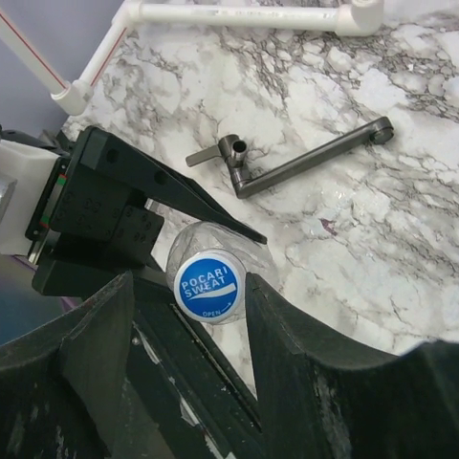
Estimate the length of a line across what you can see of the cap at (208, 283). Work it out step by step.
True size ≈ 2.9 cm
Endpoints: (206, 321), (211, 250)
Apparent size = √((211 - 206)² + (321 - 250)²) = 71 px
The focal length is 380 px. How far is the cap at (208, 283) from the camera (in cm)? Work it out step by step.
Depth = focal length × true size / apparent size = 380 × 2.9 / 71 = 15.5 cm
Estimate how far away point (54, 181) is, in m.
0.204
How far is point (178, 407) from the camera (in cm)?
50.8
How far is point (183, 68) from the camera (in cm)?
59.7
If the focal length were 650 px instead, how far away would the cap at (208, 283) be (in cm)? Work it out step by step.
Depth = focal length × true size / apparent size = 650 × 2.9 / 71 = 26.5 cm
